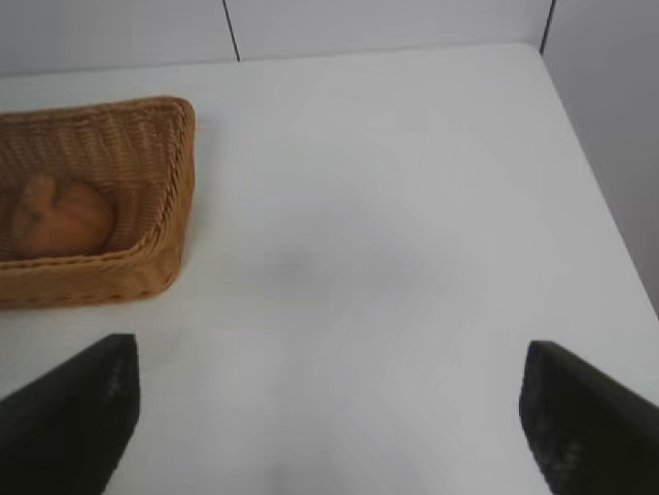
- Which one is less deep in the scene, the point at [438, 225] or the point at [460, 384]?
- The point at [460, 384].
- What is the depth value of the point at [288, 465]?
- 33.3 centimeters.
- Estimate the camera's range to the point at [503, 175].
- 48.0 centimeters.
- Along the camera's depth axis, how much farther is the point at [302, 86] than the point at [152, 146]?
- 9.2 centimeters.
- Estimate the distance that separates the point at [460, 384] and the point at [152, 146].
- 34.0 centimeters.
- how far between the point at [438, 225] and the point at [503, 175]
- 8.6 centimeters.
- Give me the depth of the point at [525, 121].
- 52.8 centimeters.
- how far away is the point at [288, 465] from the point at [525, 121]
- 39.4 centimeters.
